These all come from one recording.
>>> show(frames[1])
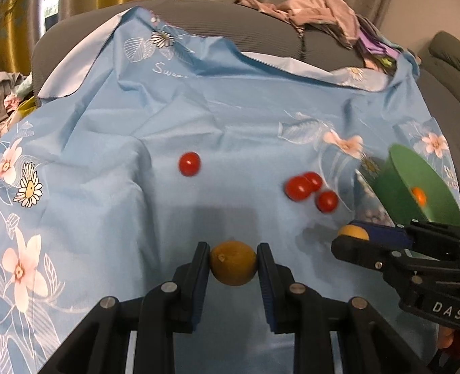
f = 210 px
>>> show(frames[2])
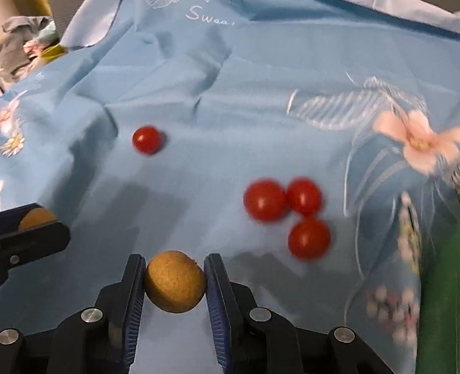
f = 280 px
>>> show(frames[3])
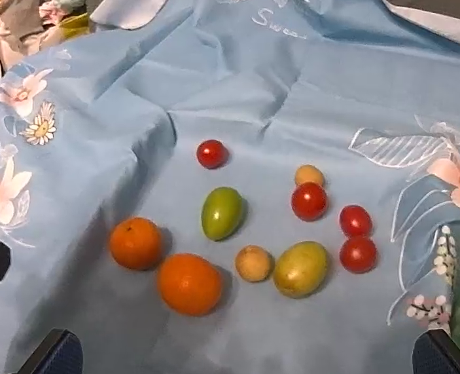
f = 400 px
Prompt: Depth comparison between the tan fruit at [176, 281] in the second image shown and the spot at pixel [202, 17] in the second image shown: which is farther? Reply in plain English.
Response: The spot at pixel [202, 17] in the second image shown is the farther one.

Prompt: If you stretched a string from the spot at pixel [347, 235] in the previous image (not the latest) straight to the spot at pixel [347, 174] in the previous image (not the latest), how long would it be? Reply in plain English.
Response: Straight line: 5 centimeters.

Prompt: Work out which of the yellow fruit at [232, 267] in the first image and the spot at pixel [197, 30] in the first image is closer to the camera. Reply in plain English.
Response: The closer one is the yellow fruit at [232, 267] in the first image.

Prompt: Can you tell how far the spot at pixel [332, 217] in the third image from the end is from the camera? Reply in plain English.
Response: Somewhere near 23 centimeters.

